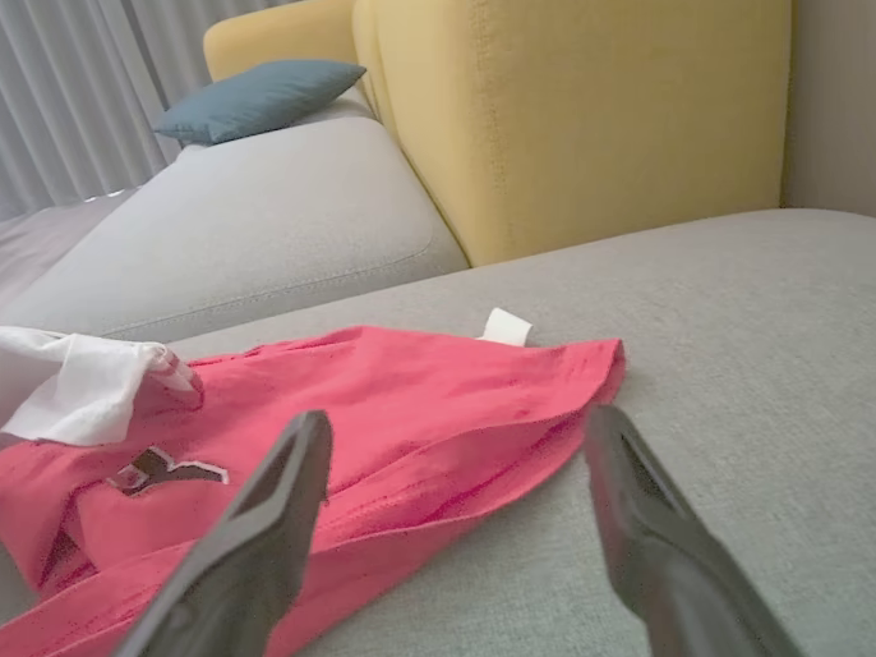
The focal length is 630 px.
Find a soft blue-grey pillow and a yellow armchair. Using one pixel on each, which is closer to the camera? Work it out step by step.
Soft blue-grey pillow: pixel (270, 95), depth ≈ 162.4 cm
Yellow armchair: pixel (565, 31), depth ≈ 52.0 cm
Depths: 52.0 < 162.4
Closer to the camera: yellow armchair
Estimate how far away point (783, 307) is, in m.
0.338
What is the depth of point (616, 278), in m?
0.409
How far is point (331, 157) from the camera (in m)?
1.084
